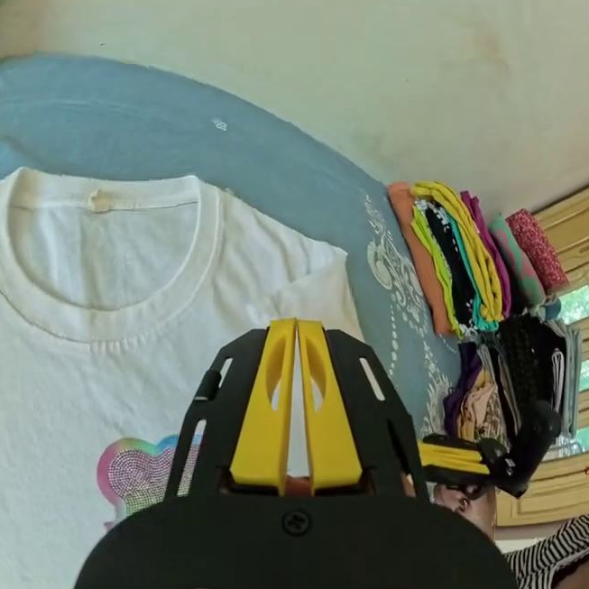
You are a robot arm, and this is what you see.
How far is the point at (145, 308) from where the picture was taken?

195 mm

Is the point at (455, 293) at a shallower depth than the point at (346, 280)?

No

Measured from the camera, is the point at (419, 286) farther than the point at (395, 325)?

Yes

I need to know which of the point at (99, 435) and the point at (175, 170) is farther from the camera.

The point at (175, 170)

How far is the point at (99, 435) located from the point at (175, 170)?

286 mm

